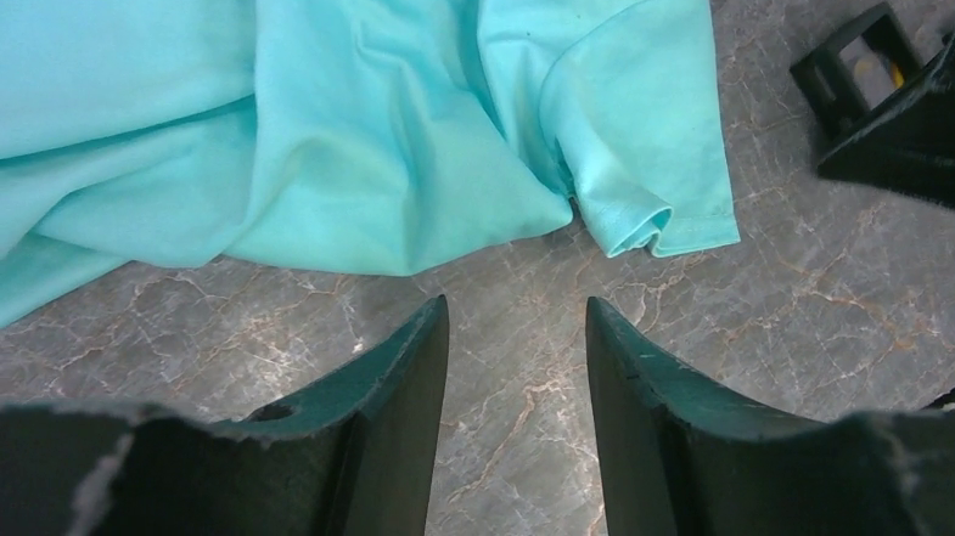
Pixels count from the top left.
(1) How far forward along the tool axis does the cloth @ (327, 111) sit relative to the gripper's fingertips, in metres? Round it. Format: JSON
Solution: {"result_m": 0.09}
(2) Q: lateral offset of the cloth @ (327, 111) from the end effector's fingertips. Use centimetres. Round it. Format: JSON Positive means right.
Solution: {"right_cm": -7}
